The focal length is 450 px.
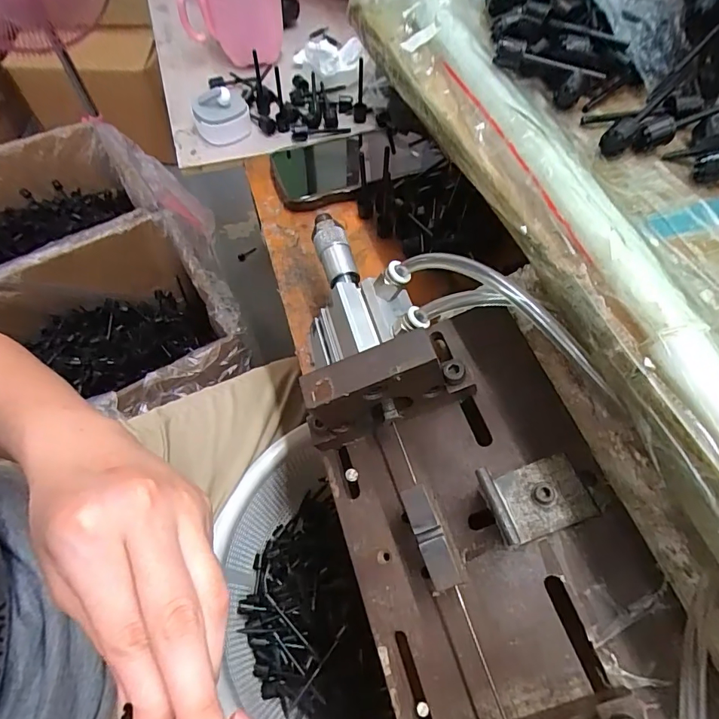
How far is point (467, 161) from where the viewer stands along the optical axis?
0.821 ft

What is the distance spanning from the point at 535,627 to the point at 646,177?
9.43 inches

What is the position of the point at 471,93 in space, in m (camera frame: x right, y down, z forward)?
(0.065, -0.155, 0.264)

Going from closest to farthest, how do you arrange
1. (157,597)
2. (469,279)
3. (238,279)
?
(157,597) → (469,279) → (238,279)

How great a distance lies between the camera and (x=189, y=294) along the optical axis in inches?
36.57

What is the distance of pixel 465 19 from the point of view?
0.970 feet

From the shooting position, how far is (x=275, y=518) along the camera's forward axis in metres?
0.533

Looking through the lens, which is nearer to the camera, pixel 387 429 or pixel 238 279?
pixel 387 429

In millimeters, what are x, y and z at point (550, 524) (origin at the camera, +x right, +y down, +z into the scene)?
(99, 85, 235)

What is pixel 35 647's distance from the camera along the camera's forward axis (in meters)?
0.284

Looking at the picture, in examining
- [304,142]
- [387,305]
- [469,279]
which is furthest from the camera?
[304,142]

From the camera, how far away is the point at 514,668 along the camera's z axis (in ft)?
0.721

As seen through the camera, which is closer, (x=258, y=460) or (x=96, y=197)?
(x=258, y=460)

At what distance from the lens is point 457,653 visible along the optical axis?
0.749ft

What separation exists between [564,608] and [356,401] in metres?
0.145

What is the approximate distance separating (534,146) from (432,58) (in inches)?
4.29

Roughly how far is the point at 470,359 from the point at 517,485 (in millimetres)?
82

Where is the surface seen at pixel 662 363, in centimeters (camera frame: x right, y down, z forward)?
(11.6, 0.2, 17.5)

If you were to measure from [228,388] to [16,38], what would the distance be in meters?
0.972

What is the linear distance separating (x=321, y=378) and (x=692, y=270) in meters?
0.180

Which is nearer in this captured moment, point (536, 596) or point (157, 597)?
point (157, 597)

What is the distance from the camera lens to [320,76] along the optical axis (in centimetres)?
49.3

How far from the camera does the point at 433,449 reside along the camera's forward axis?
0.274 m
